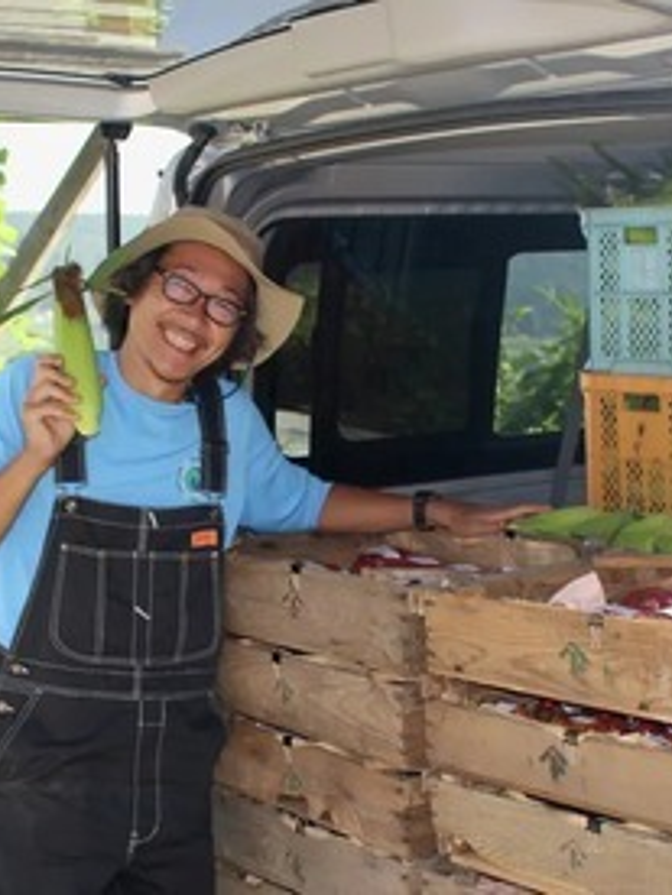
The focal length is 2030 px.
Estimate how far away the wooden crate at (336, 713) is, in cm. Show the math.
Opposite edges: (219, 675), (424, 731)
Real span: about 36.7 cm
Span in the image = sqrt((424 - 219)^2 + (731 - 675)^2) = 213 px
Depth = focal length * real span / span in the image = 2030 * 36.7 / 213 = 349.8 cm
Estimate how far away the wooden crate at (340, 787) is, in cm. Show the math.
Opposite edges: (221, 753), (432, 824)
Real span: about 38.8 cm
Span in the image = sqrt((432 - 221)^2 + (824 - 753)^2) = 223 px
Depth = focal length * real span / span in the image = 2030 * 38.8 / 223 = 353.2 cm
